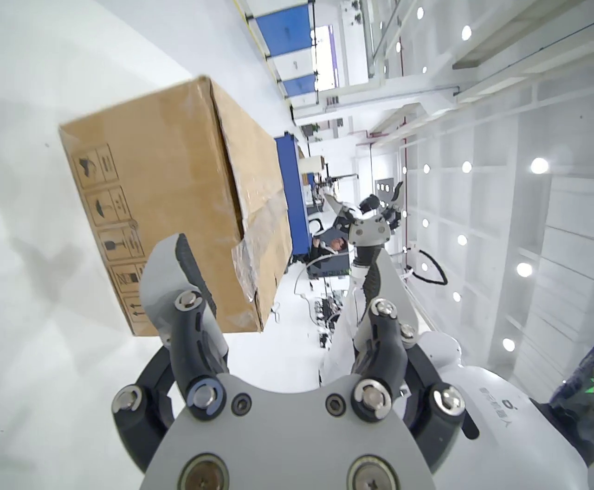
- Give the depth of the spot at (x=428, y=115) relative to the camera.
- 519.8 centimetres
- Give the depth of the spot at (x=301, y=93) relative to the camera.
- 620.8 centimetres
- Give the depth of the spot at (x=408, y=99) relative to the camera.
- 521.9 centimetres
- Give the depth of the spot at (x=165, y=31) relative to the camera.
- 145.1 centimetres
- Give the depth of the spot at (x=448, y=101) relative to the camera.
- 469.2 centimetres
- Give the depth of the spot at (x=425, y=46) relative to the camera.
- 482.5 centimetres
